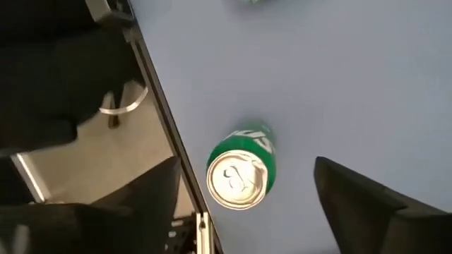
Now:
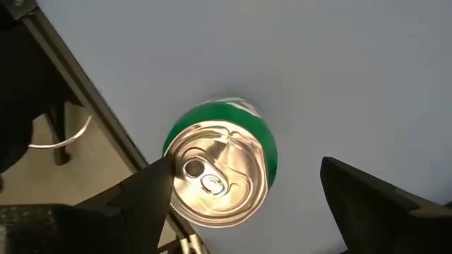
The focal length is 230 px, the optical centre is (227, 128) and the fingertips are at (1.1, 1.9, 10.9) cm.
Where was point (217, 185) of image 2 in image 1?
[237, 185]
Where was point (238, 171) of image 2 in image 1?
[251, 181]
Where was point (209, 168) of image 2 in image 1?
[236, 175]
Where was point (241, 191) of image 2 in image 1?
[249, 192]
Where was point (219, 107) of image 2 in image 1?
[248, 142]
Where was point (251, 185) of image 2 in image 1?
[255, 190]
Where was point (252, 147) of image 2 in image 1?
[262, 171]
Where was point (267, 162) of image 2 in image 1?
[268, 180]
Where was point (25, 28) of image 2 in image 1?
[130, 47]
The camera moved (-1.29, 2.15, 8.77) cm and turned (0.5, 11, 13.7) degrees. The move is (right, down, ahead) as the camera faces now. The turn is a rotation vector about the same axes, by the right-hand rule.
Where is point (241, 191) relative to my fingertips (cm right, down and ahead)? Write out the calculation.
Same point in image 1: (249, 192)
Lens distortion: small
Corrected for the turn = (249, 192) rotated by (-0.5, -11, -13.7) degrees = (220, 192)
Shift in x = 220 - 241 = -21 px
Pixels from centre = 220 - 227 = -7 px
Depth = (focal length * move right - pixels from centre * move ahead) / shift = (230 * (-1.29) - (-7) * 8.77) / (-21) = (-296.7 - (-61.39)) / (-21) = -235.31 / (-21) = 11.2 cm
Right of the camera = (x - centre x) * depth / focal length = (241 - 227) * 11.2 / 230 = 0.7 cm
Down from the camera = (y - centre y) * depth / focal length = (191 - 128) * 11.2 / 230 = 3.1 cm
Offset = (right, down, depth) - fingertips = (0.7, 3.1, 11.2) - (1.1, 1.9, 10.9) = (-0.4, 1.2, 0.3) cm
Between the fingers? maybe
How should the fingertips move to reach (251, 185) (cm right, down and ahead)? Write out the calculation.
Same point in image 1: (255, 190)
Lens distortion: small
Corrected for the turn = (255, 190) rotated by (-0.5, -11, -13.7) degrees = (225, 188)
Shift in x = 225 - 251 = -26 px
Pixels from centre = 225 - 227 = -2 px
Depth = (focal length * move right - pixels from centre * move ahead) / shift = (230 * (-1.29) - (-2) * 8.77) / (-26) = (-296.7 - (-17.54)) / (-26) = -279.16 / (-26) = 10.7 cm
Right of the camera = (x - centre x) * depth / focal length = (251 - 227) * 10.7 / 230 = 1.1 cm
Down from the camera = (y - centre y) * depth / focal length = (185 - 128) * 10.7 / 230 = 2.7 cm
Offset = (right, down, depth) - fingertips = (1.1, 2.7, 10.7) - (1.1, 1.9, 10.9) = (0.0, 0.8, -0.2) cm
Between the fingers? yes
